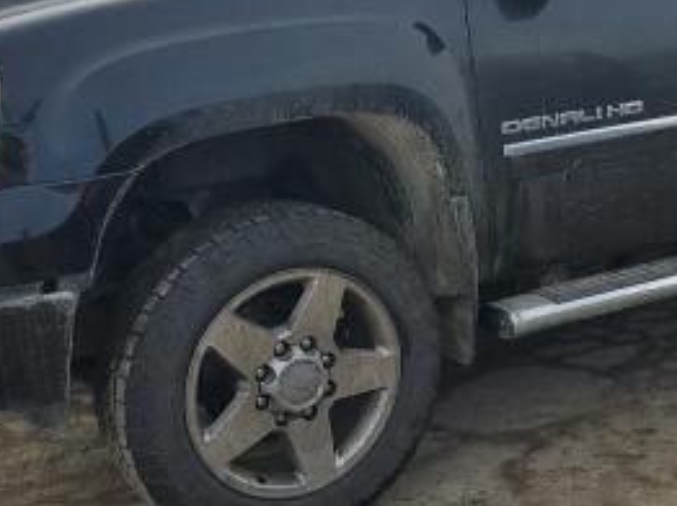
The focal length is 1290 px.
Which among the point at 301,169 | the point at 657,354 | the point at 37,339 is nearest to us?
the point at 37,339

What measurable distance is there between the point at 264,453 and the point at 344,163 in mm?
783

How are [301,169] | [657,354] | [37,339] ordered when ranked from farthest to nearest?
[657,354] → [301,169] → [37,339]

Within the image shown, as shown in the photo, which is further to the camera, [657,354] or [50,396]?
[657,354]

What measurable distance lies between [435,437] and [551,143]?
971 mm

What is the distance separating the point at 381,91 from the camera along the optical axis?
10.3ft

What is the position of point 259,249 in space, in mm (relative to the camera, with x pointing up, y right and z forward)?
(11, -179, 3029)

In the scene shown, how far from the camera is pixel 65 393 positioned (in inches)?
117

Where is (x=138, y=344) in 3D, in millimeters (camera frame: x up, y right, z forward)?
(-201, -440, 2951)

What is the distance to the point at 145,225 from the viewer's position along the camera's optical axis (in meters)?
3.37

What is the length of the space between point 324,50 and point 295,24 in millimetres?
90

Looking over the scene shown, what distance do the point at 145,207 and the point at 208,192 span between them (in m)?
0.16

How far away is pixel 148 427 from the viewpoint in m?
2.97

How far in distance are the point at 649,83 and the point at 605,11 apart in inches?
9.8

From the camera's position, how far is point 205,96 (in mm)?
2948

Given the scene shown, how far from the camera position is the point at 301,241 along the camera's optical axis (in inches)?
121

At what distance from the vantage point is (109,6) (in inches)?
115

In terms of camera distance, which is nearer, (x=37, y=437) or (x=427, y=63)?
(x=427, y=63)

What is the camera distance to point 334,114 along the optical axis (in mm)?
3130

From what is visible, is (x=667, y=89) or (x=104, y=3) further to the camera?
(x=667, y=89)

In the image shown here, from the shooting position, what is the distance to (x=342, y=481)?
3227 millimetres

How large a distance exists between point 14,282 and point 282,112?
711 mm

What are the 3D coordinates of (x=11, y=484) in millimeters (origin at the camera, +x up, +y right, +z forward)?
(-638, -900, 3760)
